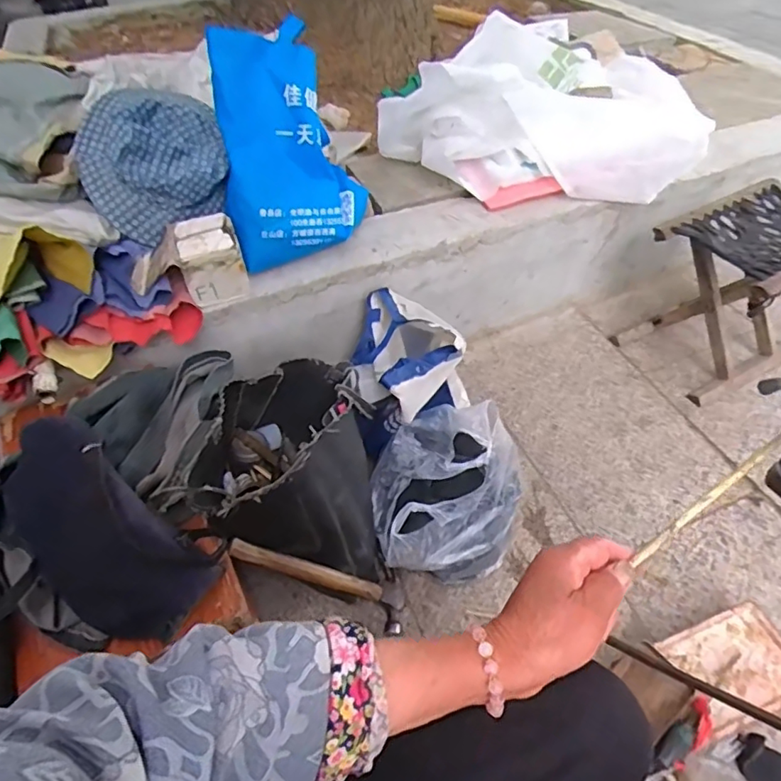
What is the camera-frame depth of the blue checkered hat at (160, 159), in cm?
92.7
